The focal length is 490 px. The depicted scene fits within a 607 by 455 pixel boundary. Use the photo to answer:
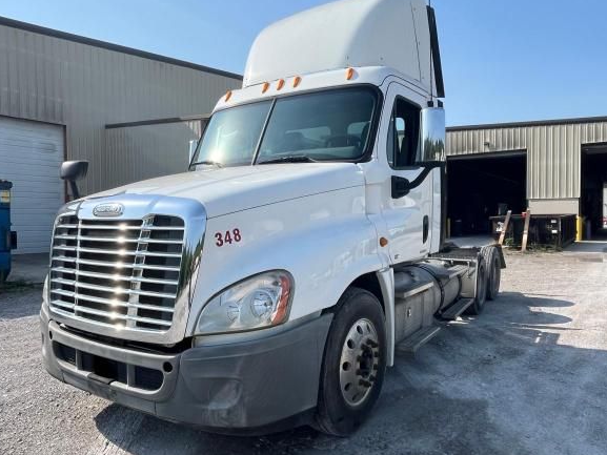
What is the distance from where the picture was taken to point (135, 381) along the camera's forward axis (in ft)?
9.46

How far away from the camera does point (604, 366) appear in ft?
17.0

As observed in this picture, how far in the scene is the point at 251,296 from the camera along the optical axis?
2.79 m

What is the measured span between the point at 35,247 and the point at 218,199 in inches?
636

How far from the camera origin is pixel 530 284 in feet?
35.8

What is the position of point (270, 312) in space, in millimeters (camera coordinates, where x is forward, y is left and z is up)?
(2812, 190, -495)

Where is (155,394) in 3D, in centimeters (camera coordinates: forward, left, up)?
(275, 85, -96)

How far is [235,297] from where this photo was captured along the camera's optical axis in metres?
2.77

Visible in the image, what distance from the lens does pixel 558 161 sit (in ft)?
72.2

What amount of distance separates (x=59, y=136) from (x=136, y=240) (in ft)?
54.0

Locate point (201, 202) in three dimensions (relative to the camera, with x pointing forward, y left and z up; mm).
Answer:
(2815, 595, 147)

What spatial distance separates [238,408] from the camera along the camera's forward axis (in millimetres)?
2677

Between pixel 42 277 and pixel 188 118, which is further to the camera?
pixel 188 118

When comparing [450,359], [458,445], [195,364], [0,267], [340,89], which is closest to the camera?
[195,364]

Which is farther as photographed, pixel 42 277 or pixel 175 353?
pixel 42 277

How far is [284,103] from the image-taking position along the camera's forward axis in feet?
14.4

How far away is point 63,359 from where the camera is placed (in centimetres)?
337

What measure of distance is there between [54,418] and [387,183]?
334cm

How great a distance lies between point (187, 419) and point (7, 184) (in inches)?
366

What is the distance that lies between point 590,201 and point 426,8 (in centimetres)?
3289

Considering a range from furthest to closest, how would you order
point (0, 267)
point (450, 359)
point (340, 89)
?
point (0, 267)
point (450, 359)
point (340, 89)

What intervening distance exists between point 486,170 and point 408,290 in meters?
29.3

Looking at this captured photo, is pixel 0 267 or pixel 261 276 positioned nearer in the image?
pixel 261 276
